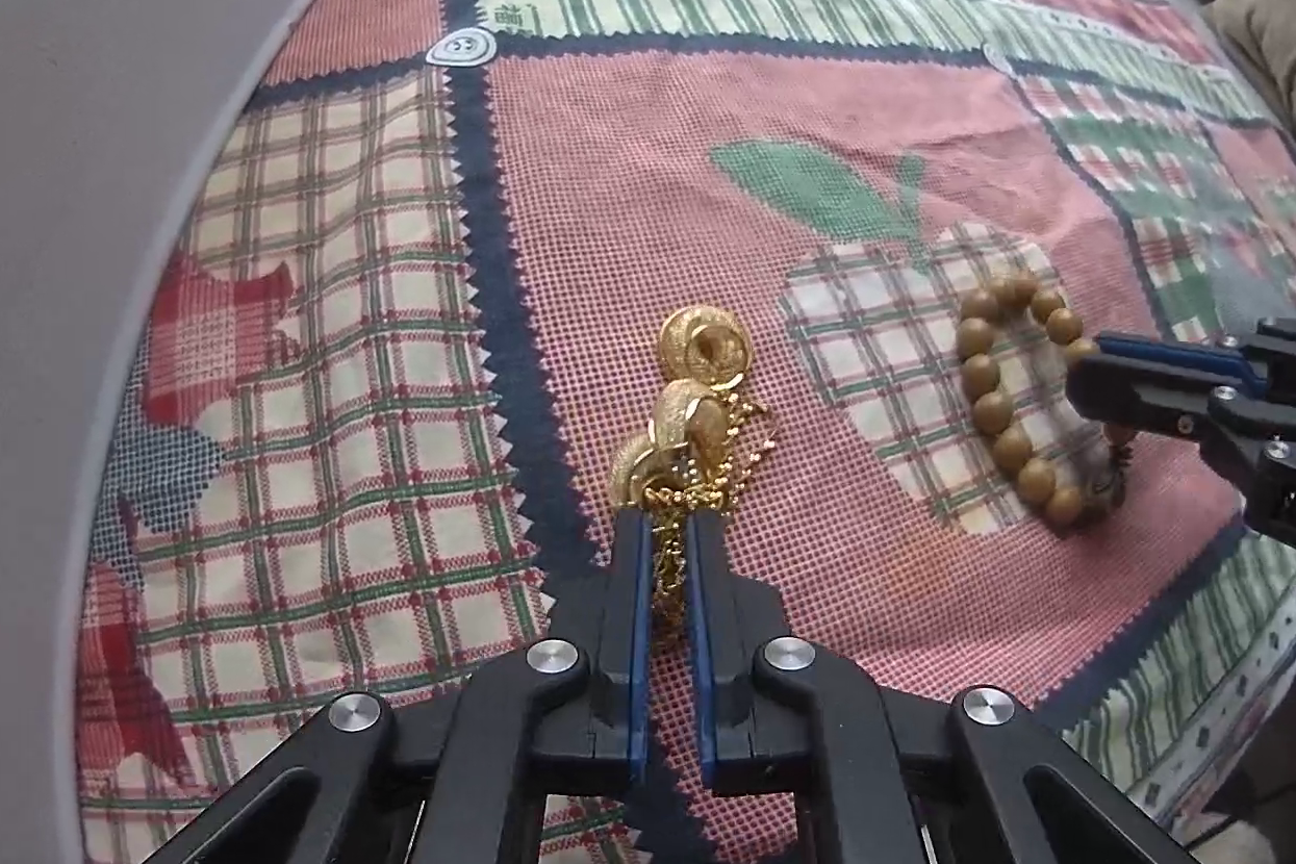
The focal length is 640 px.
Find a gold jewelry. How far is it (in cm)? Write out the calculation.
Pixel: (681, 466)
Edge pixels: (621, 445), (743, 491)
Span in pixels = √((743 - 621)² + (491 - 445)²) = 130 px
Actual span ≈ 2.9 cm
Distance from the camera = focal length × actual span / span in pixels = 640 × 2.9 / 130 = 14.3 cm
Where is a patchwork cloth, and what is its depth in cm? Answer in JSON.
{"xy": [594, 85], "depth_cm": 18.8}
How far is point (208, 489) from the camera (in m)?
0.11
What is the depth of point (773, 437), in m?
0.15
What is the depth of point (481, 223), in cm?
15.6
